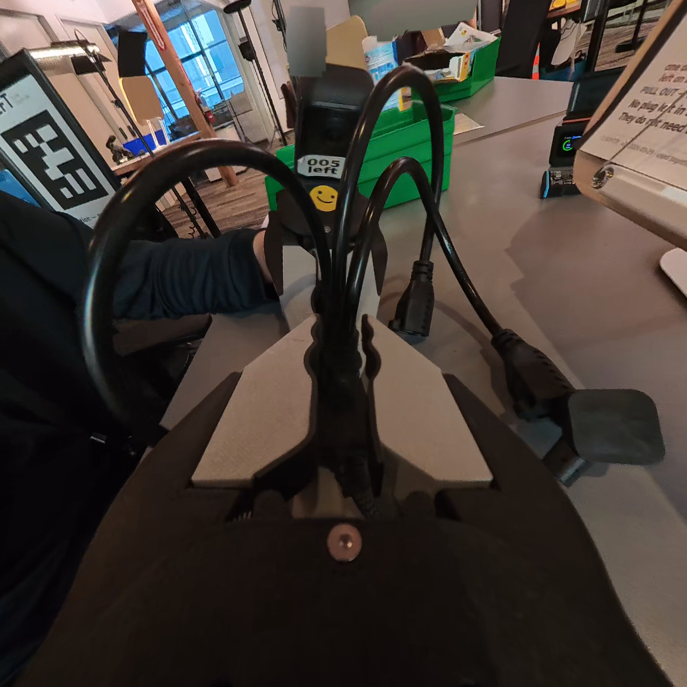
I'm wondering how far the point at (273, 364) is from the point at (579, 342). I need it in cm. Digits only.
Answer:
22.3
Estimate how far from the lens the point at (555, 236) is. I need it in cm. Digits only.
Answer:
30.2
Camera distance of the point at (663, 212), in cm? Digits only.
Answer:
14.1
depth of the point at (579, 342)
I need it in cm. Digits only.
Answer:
20.8
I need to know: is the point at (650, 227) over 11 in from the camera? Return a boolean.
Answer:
false
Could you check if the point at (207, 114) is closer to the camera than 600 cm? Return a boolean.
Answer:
true
